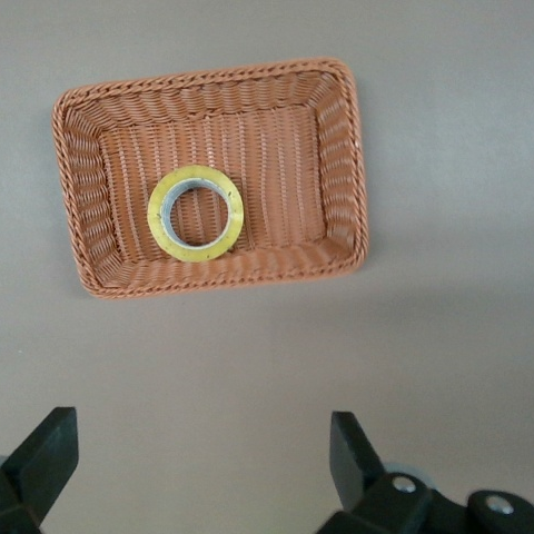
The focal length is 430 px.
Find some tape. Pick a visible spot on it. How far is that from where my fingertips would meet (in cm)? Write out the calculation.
Where the fingertips would meet: at (204, 434), depth ≈ 16.4 cm
Tape: at (159, 215), depth ≈ 50.1 cm
Forward = object depth - fingertip depth = 50.1 - 16.4 = 33.7 cm
Right of the fingertips ≈ -7.3 cm
Down from the fingertips ≈ -12.8 cm
Total distance = sqrt(forward^2 + right^2 + down^2) = sqrt(33.7^2 + (-7.3)^2 + (-12.8)^2) = 36.8 cm
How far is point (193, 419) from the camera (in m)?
0.608
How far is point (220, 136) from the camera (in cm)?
54.0
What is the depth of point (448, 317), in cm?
57.9
